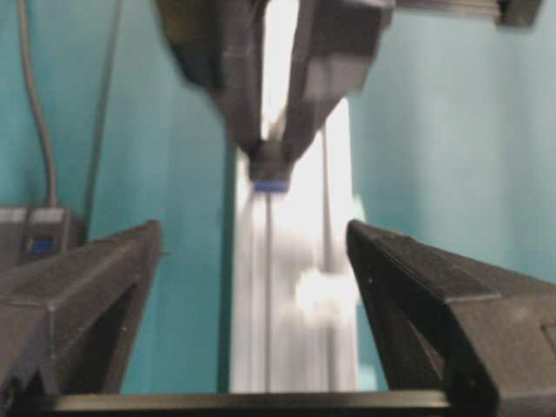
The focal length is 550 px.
What's farther from the viewpoint: the surface at (499,245) or the surface at (472,270)? Format: JSON
=> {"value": "surface at (499,245)"}
From where this photo was taken, how far away is the surface at (94,271)? (in centimeters) Round it. Format: JSON
=> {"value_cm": 10}
Camera-to-surface at (29,143) range? (in centimeters) Round it. Format: JSON
=> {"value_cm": 34}
